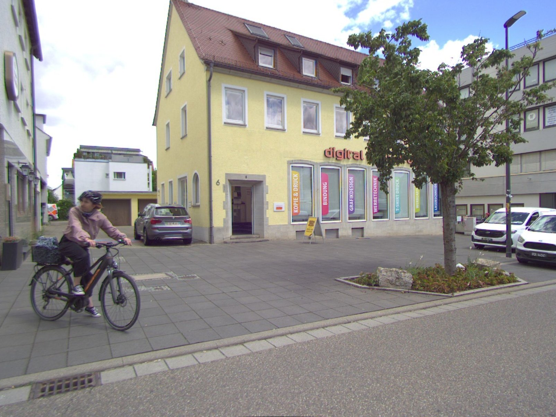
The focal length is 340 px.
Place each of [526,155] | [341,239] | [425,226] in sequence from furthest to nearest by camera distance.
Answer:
[526,155]
[425,226]
[341,239]

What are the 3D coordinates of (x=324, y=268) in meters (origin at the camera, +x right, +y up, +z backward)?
(1.13, -1.42, -8.41)

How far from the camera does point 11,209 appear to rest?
9814 millimetres

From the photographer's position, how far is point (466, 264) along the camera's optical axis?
8943mm

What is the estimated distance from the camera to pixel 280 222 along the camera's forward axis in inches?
641

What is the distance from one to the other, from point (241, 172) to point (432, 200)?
13.4 m

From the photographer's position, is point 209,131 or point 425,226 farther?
point 425,226

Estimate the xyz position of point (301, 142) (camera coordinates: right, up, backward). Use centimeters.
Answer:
(113, 314, -1687)

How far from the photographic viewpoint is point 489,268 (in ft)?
27.3

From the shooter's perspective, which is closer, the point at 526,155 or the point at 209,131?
the point at 209,131

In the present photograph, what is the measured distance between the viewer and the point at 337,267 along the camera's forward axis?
28.3 feet

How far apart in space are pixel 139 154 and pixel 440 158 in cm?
4845

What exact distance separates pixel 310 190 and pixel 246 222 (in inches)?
150

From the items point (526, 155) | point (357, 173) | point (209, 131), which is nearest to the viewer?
point (209, 131)

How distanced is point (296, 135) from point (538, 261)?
1068cm

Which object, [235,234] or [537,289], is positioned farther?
[235,234]

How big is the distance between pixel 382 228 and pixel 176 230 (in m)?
11.8

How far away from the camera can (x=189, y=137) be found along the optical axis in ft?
53.6

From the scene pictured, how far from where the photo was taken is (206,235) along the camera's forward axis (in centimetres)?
1443

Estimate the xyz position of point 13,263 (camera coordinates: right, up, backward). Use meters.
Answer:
(-6.01, -1.21, -7.79)

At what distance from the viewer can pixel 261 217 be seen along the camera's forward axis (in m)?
15.8

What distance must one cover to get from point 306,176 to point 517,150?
927 inches

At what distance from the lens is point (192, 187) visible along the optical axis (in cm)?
1645
